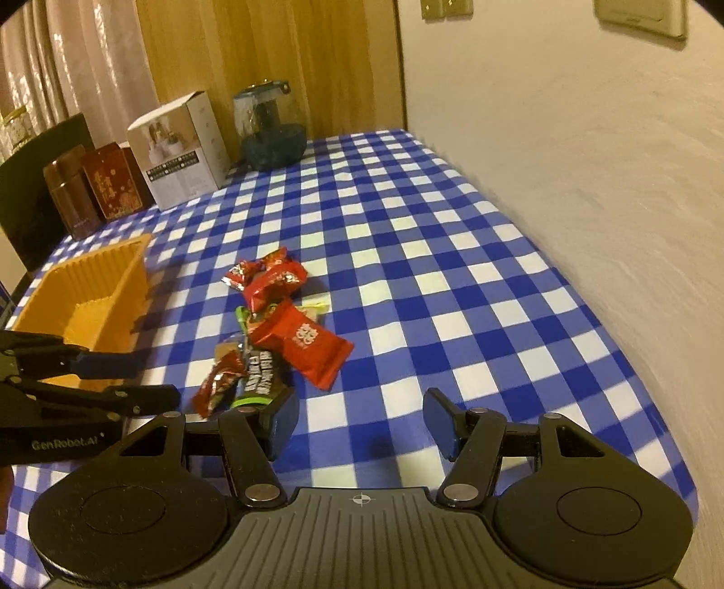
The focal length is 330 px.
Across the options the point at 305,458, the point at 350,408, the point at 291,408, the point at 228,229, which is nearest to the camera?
the point at 291,408

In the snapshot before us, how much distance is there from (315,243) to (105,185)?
20.45 inches

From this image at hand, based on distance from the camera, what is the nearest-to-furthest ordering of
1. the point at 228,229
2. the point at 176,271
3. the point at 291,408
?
the point at 291,408 < the point at 176,271 < the point at 228,229

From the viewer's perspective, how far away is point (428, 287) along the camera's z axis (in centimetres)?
31.3

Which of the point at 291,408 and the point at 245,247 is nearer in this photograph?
the point at 291,408

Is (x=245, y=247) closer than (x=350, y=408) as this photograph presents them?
No

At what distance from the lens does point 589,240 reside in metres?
0.251

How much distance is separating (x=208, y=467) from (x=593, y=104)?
1.302ft

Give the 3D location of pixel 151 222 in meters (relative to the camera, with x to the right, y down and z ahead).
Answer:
(-0.387, -0.169, 0.526)

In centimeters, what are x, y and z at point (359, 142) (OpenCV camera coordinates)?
(-0.2, -35.0, 63.0)

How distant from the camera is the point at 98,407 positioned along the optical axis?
12.5cm

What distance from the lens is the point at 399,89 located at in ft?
1.997

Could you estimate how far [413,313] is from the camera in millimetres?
293

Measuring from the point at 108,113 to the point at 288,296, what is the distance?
1.642 meters

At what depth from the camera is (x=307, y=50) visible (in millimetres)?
517

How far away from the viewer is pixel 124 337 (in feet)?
1.001

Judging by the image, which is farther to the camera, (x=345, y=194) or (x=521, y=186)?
(x=345, y=194)

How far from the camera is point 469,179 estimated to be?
468 millimetres

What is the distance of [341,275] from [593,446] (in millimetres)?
295

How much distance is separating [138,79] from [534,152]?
1.643 meters

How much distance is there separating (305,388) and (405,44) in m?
0.668

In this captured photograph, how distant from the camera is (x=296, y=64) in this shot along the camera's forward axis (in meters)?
0.535

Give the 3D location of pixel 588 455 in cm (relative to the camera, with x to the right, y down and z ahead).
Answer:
(5.7, 3.5, 6.5)
